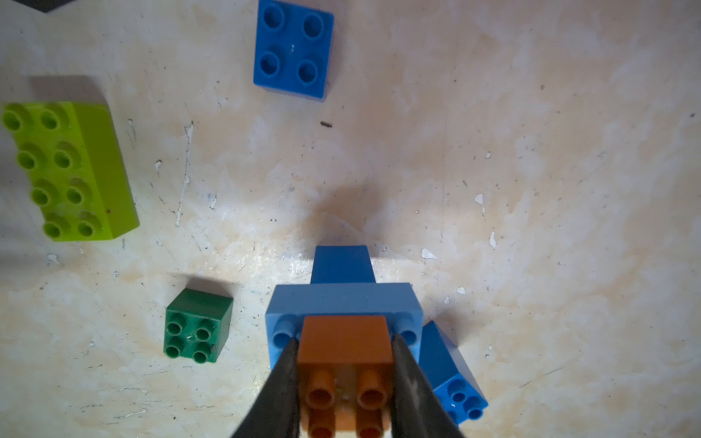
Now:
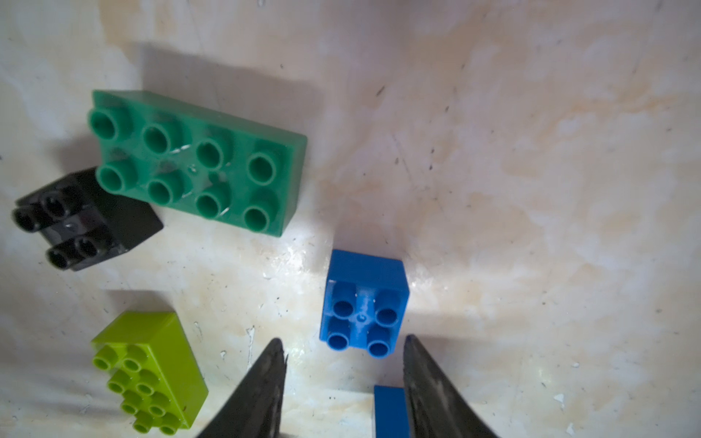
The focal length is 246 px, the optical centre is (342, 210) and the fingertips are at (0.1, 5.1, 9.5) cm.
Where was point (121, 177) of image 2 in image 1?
out of view
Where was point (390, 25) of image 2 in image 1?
out of view
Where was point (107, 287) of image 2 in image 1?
[31, 72]
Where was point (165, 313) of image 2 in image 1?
[95, 105]
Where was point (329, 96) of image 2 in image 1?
out of view
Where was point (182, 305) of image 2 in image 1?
[115, 95]
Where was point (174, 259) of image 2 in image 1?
[111, 31]
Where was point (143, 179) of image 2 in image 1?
out of view
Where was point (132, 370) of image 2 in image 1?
[49, 128]
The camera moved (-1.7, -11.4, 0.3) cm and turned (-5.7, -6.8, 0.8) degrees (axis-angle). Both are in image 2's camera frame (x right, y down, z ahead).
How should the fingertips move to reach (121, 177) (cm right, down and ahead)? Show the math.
Same point in image 1: out of view, so can't triangulate
Depth by eye: about 7.8 cm
Right of the camera = (x - centre x) * depth / focal length = (121 - 342) * 7.8 / 246 = -7.0 cm
Down from the camera = (y - centre y) * depth / focal length = (177 - 210) * 7.8 / 246 = -1.0 cm
From the fingertips = (right, down, depth) - fingertips = (-7.0, -1.0, 7.8) - (0.1, 5.1, 9.5) = (-7.1, -6.1, -1.7) cm
Is that point where the fingertips would close? no
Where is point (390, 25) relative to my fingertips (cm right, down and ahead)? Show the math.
Same point in image 1: out of view, so can't triangulate
Depth by eye: about 7.8 cm
Right of the camera: about 1.5 cm
Down from the camera: about -5.5 cm
From the fingertips = (right, down, depth) - fingertips = (1.5, -5.5, 7.8) - (0.1, 5.1, 9.5) = (1.4, -10.6, -1.7) cm
Is that point where the fingertips would close? no
